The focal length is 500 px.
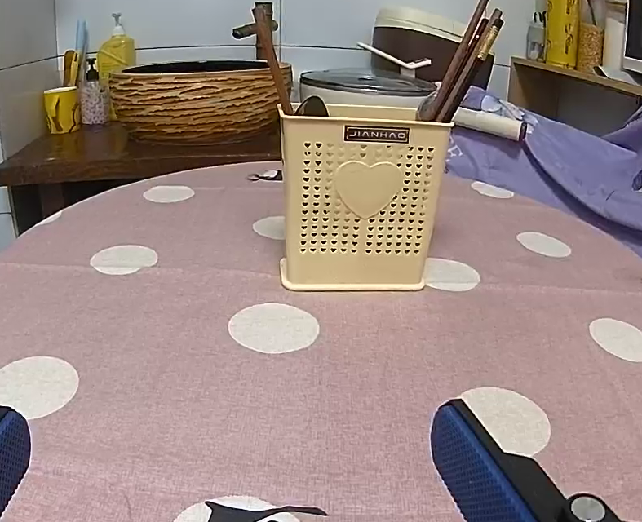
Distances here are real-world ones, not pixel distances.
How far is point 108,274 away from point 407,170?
11.45 inches

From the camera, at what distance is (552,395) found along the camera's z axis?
0.332 meters

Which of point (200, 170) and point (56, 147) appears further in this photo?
point (56, 147)

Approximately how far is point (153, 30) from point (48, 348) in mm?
1069

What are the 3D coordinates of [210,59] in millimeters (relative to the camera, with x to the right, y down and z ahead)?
(-275, -527, 1209)

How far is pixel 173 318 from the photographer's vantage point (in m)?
0.390

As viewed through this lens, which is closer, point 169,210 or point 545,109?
point 169,210

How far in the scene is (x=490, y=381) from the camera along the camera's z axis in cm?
34.6

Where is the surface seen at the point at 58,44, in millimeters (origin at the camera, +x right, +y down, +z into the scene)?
(-670, -582, 1098)

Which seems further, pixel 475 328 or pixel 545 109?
pixel 545 109

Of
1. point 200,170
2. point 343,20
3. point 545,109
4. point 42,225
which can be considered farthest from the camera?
point 545,109

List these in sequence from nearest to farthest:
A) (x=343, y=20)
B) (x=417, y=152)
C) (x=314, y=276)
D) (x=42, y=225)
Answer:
(x=417, y=152) < (x=314, y=276) < (x=42, y=225) < (x=343, y=20)

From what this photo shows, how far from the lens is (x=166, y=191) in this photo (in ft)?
2.217

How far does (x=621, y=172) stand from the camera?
0.847 meters

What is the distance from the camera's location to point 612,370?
1.176ft

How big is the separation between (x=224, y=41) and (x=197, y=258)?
2.999 ft

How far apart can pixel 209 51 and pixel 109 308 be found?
1.002 metres

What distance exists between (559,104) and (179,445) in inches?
60.65

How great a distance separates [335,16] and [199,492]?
125.3 cm

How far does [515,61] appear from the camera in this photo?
4.394 ft

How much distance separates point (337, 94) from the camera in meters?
0.891

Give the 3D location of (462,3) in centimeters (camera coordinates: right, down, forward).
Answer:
(43.4, -72.4, 126.2)

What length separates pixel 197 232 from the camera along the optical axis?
21.63 inches
